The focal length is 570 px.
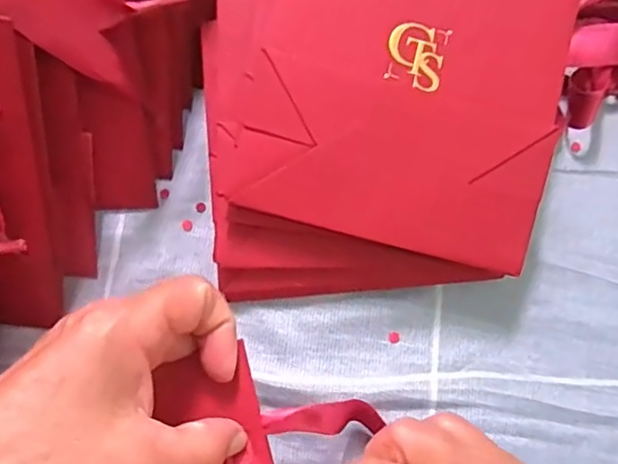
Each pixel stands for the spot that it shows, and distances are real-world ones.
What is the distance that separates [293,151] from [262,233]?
4.0cm

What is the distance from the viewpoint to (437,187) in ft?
0.858

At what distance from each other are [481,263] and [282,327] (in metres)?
0.099

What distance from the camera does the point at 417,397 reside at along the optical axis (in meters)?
0.265

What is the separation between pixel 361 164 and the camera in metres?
0.260

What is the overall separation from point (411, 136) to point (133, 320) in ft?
0.487

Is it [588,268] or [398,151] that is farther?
[588,268]

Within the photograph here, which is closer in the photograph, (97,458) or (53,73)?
(97,458)

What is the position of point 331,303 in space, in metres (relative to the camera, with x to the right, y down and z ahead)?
(0.011, 0.036, 0.278)

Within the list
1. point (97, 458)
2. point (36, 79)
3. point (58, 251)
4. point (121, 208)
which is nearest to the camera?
point (97, 458)

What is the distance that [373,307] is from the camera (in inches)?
10.92

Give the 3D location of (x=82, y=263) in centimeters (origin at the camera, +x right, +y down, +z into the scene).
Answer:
(-11.0, 1.6, 27.3)

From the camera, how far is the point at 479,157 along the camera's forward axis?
0.861ft

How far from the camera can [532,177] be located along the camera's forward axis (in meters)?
0.260

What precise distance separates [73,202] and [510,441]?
236 millimetres

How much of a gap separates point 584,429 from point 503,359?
0.051 metres

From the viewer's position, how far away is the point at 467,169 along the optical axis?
0.859 ft

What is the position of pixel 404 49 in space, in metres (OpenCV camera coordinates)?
(0.044, -0.083, 0.272)

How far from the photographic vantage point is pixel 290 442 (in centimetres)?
25.9

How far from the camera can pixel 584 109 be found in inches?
11.89

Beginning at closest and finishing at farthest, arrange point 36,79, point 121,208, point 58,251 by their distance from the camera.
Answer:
point 36,79 → point 58,251 → point 121,208

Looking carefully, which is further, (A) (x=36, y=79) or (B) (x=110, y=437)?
(A) (x=36, y=79)

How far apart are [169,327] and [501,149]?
0.166 m
